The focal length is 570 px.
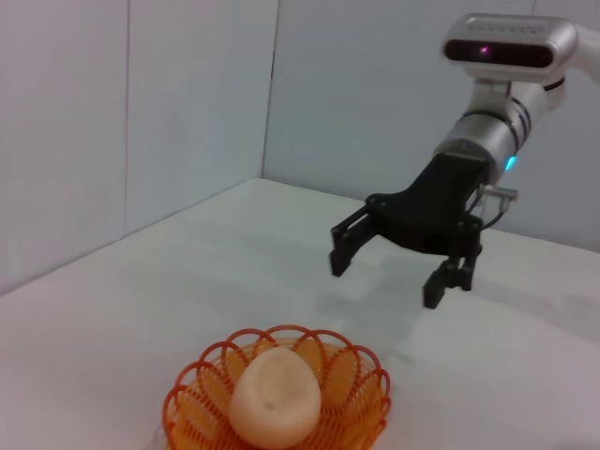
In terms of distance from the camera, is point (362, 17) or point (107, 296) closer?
point (107, 296)

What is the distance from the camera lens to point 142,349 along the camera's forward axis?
1.605ft

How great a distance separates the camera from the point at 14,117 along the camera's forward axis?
1.642ft

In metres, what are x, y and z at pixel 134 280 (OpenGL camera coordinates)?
(-0.166, -0.056, -0.596)

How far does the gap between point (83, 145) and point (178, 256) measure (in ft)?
0.533

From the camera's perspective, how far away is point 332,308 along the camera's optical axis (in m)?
0.596

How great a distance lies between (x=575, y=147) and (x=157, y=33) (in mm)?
614

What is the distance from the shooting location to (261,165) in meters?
1.008

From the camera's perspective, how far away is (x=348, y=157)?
0.961 meters

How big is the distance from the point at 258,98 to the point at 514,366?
0.577m

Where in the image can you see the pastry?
(276, 398)

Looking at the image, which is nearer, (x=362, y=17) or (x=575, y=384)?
(x=575, y=384)

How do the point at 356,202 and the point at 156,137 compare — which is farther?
the point at 356,202

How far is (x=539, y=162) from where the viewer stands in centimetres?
87.5

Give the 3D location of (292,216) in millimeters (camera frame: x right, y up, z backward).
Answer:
(-3, 17, -847)

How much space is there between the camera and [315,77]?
0.937 meters

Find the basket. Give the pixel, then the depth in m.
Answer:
(193, 395), 0.388 m

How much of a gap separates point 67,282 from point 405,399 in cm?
34.5

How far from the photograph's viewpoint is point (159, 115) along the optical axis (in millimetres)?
690
